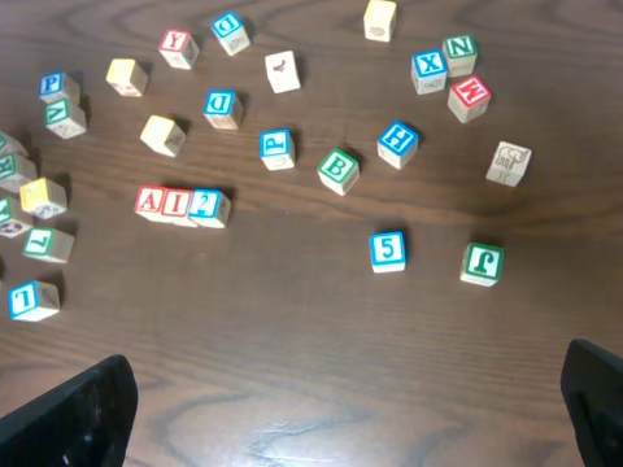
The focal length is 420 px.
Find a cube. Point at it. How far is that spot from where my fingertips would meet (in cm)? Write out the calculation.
Where the fingertips would meet: at (337, 386), depth: about 9.5 cm
Cube: at (338, 169), depth: about 41.4 cm
Ahead = object depth - fingertip depth = 41.4 - 9.5 = 31.9 cm
Right of the fingertips: about 0.0 cm
Down from the fingertips: about -9.6 cm
Distance = sqrt(ahead^2 + right^2 + down^2) = sqrt(31.9^2 + 0.0^2 + (-9.6)^2) = 33.3 cm
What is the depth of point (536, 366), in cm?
36.7
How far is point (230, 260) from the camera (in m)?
0.432
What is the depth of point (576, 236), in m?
0.395
